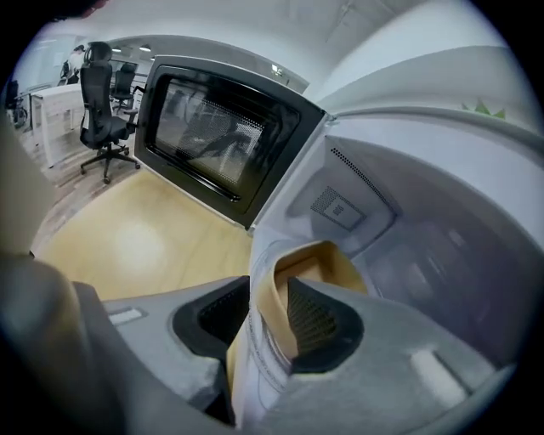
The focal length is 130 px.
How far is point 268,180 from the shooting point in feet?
0.676

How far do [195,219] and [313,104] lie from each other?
0.274m

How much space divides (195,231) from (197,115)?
0.206 m

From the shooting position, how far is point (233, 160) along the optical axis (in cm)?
21.0

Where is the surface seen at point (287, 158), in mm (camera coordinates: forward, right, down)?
(181, 25, -84)

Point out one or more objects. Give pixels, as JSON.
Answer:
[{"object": "pale container", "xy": [320, 263]}]

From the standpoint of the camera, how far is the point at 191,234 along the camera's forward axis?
212mm

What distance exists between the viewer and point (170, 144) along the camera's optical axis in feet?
0.665

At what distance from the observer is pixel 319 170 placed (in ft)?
0.585

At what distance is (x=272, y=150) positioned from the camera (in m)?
0.185

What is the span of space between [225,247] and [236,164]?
0.502 feet

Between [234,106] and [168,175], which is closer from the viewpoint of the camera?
[234,106]

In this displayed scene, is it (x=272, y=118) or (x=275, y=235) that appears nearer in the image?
(x=272, y=118)

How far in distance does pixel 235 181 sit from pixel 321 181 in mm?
151

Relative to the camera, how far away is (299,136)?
15.9 centimetres

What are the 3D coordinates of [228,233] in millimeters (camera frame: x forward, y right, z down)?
(252, -86, 36)

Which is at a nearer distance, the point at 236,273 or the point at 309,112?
the point at 309,112

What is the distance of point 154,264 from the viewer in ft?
0.488
